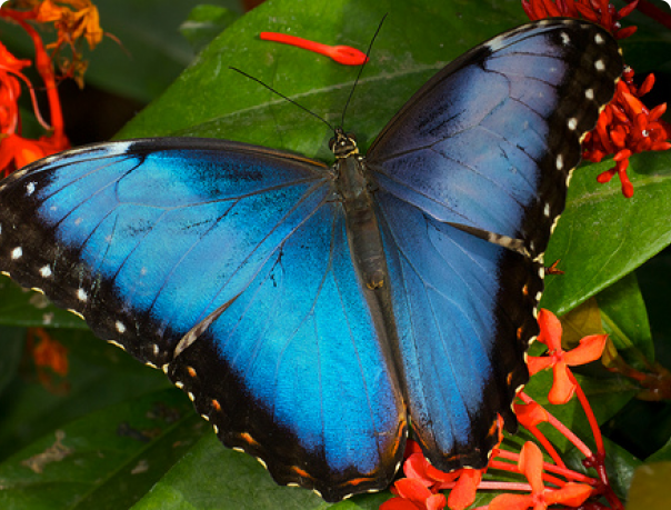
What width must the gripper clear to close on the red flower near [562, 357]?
17 mm
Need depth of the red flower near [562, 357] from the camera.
208 mm
